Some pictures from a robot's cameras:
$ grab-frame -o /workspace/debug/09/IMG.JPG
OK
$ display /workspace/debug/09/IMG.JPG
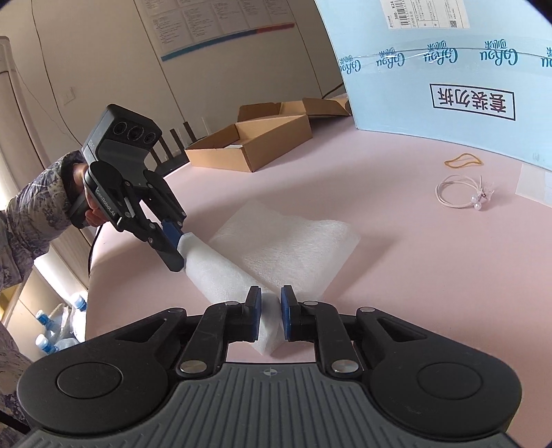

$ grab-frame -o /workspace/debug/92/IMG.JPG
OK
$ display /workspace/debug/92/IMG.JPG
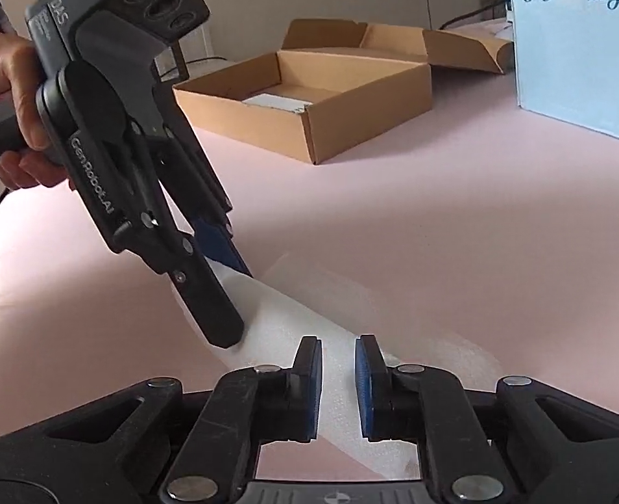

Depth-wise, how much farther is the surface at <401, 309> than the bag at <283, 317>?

1.3 in

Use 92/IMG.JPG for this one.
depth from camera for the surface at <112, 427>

3.0 in

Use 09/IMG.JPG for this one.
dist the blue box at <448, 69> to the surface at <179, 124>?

63.0 in

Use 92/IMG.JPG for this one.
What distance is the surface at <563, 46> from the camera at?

14.2 in

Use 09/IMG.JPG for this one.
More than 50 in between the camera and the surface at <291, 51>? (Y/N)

Y

